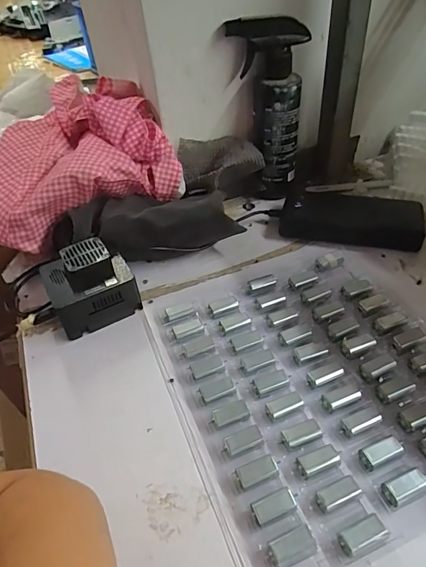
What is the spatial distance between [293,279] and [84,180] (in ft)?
0.791

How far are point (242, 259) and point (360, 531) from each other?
28.3 centimetres

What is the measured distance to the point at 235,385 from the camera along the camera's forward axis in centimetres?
33.3

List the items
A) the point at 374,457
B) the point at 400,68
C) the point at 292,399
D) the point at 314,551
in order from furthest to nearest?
the point at 400,68 > the point at 292,399 > the point at 374,457 > the point at 314,551

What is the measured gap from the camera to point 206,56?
1.451 ft

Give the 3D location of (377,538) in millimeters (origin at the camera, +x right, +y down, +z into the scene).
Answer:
(100, 155, 246)

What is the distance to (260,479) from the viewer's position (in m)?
0.275

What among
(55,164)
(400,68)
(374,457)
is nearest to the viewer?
(374,457)

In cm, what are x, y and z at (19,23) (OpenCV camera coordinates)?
(-63.8, -86.1, 134.3)

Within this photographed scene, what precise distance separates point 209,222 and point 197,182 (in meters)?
0.087

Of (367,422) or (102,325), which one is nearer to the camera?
(367,422)

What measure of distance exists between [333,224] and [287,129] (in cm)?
12.6

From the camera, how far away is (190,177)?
0.533 m

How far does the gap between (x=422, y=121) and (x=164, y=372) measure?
0.516 m

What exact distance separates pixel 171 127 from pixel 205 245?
6.11 inches

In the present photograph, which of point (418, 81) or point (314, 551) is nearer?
point (314, 551)

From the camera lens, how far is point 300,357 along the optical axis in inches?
13.58

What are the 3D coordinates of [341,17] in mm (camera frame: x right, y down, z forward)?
(138, -286, 435)

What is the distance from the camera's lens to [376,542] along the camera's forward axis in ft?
0.804

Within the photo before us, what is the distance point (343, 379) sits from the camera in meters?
0.328

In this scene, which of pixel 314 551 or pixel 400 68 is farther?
pixel 400 68

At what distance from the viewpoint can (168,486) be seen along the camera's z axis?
0.286m

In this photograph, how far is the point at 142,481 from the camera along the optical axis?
0.953 ft
